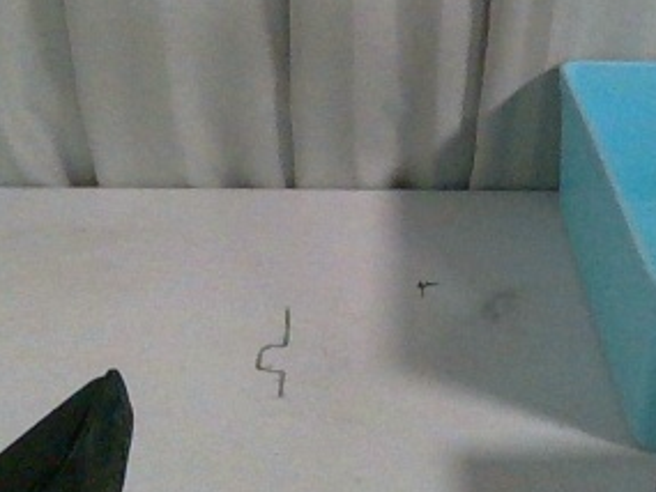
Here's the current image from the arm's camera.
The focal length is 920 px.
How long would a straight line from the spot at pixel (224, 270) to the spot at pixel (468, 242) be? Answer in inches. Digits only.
6.0
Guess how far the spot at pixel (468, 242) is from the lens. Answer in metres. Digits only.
0.583
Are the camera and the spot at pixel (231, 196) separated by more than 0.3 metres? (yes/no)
Yes
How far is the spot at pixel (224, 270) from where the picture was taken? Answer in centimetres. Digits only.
56.9
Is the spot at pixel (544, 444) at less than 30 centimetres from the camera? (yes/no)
No
